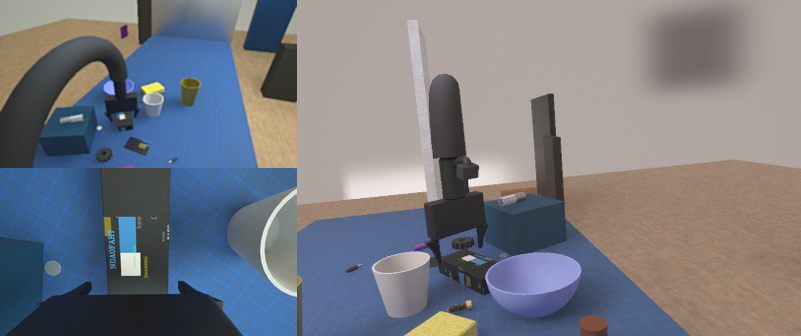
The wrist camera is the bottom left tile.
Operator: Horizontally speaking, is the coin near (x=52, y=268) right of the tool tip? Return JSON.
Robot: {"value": false}
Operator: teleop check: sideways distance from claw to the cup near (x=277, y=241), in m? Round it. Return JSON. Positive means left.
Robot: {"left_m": -0.16}
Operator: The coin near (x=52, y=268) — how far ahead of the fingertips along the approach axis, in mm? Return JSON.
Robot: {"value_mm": 32}
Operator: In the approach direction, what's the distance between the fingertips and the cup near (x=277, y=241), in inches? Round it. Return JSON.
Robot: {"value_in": 1}
